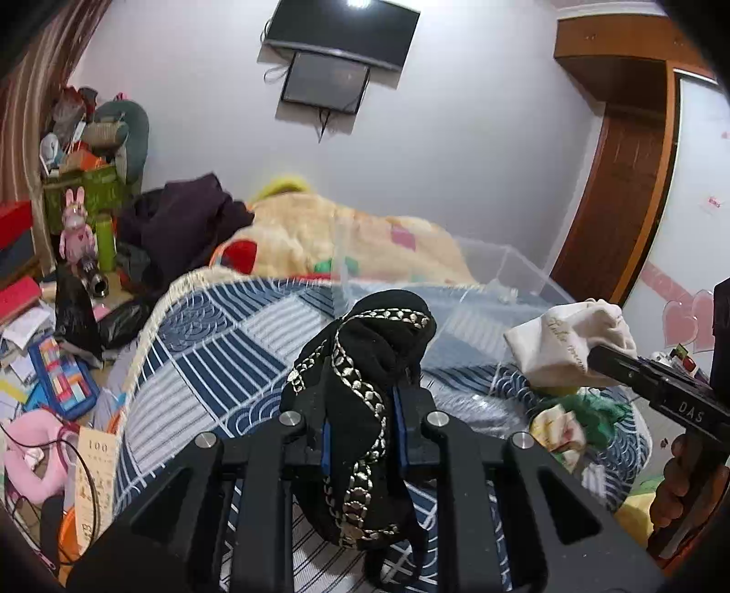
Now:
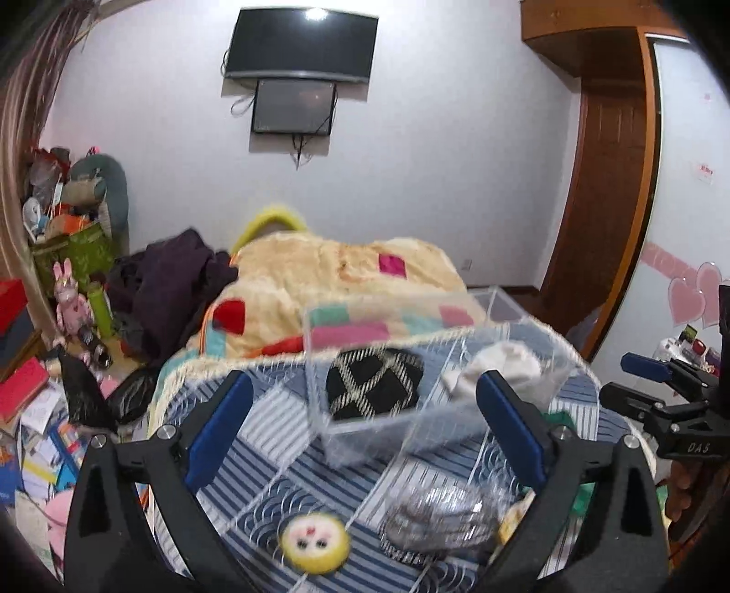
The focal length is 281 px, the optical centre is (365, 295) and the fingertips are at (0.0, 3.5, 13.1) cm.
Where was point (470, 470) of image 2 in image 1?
[485, 393]
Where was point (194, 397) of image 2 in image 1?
[202, 296]
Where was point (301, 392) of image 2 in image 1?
[317, 304]
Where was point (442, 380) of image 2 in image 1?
[454, 318]
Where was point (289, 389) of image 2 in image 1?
[305, 300]
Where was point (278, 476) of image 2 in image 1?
[285, 374]
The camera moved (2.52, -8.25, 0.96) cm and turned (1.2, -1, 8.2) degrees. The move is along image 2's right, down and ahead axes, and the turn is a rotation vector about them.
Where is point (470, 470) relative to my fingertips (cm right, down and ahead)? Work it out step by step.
Same point in image 1: (485, 393)
Lens distortion: too large to triangulate
Depth by eye ≈ 20.8 cm
Right of the camera ≈ 9.7 cm
Down from the camera ≈ 16.1 cm
Offset = (right, down, depth) - fingertips = (9.7, 16.1, 20.8) - (0.0, 3.5, 13.1) = (9.7, 12.6, 7.7) cm
Between the fingers? no
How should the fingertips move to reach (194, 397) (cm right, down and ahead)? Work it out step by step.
Same point in image 1: (202, 296)
Lens distortion: too large to triangulate
Depth by eye ≈ 25.7 cm
Right of the camera ≈ -19.1 cm
Down from the camera ≈ 11.5 cm
Offset = (right, down, depth) - fingertips = (-19.1, 11.5, 25.7) - (0.0, 3.5, 13.1) = (-19.1, 8.0, 12.6) cm
Between the fingers? no
